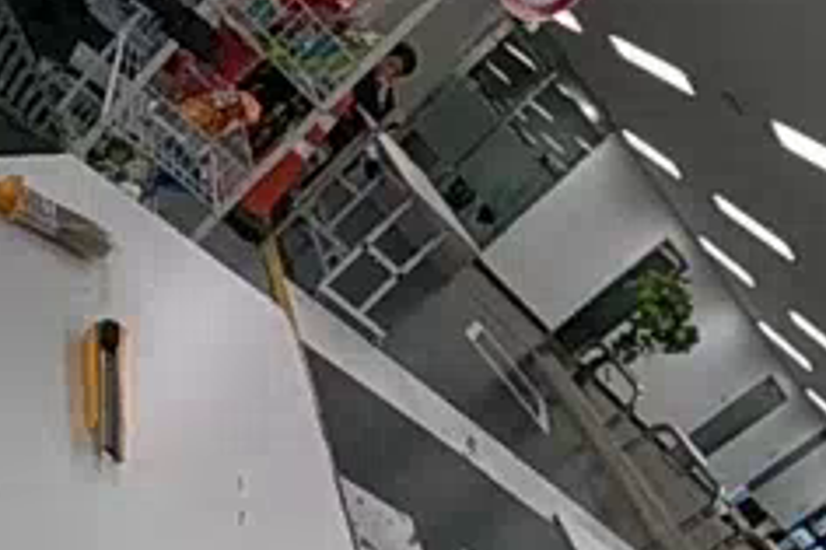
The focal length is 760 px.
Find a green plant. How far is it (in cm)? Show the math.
Pixel: (659, 331)
Endpoints: (641, 276), (656, 352)
Size in the image = √((656 - 641)² + (352 - 276)²) = 77 px
True size ≈ 68.7 cm
Depth = focal length × true size / size in the image = 760 × 68.7 / 77 = 678.1 cm
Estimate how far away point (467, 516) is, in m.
3.290
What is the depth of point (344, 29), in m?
1.322
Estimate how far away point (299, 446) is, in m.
0.742
